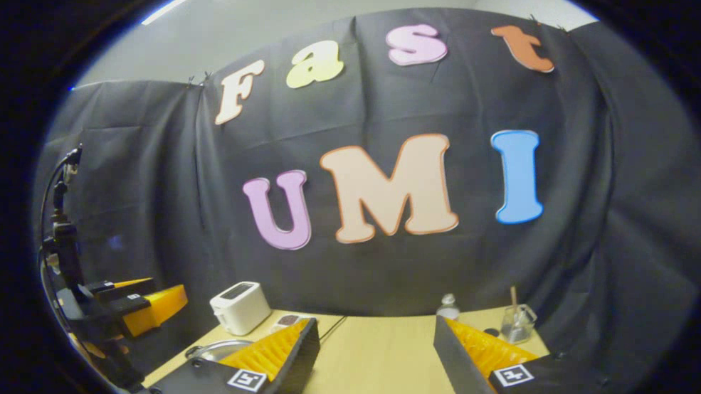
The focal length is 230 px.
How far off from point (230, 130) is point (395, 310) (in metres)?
0.90

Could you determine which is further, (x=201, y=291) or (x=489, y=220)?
(x=201, y=291)

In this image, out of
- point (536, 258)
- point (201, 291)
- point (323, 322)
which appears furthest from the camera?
point (201, 291)

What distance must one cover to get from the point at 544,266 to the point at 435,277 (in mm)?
338

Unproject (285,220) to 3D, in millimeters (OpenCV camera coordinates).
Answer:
(-210, 79, 704)

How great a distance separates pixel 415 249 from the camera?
0.58 m

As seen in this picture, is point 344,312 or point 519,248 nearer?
point 519,248

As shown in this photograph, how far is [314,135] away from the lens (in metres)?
0.64

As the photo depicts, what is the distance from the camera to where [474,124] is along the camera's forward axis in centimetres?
49.3

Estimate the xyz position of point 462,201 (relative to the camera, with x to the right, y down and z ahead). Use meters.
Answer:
(0.282, 0.007, 0.527)

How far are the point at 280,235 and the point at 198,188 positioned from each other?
412mm

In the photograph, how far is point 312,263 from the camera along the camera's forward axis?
691mm

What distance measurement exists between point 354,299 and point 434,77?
31.29 inches

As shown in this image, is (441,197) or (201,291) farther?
(201,291)

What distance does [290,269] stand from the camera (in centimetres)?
71.7

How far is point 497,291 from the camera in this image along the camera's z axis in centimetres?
51.4

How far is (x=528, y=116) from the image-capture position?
16.56 inches

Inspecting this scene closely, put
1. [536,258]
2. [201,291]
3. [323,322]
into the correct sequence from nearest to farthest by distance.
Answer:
[536,258] < [323,322] < [201,291]

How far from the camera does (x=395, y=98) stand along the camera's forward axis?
1.813ft

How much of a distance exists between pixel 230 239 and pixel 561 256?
3.590ft

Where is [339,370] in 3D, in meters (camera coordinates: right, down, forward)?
(-0.039, 0.453, 0.384)

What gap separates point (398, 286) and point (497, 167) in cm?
47.1

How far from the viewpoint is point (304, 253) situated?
69.4 centimetres
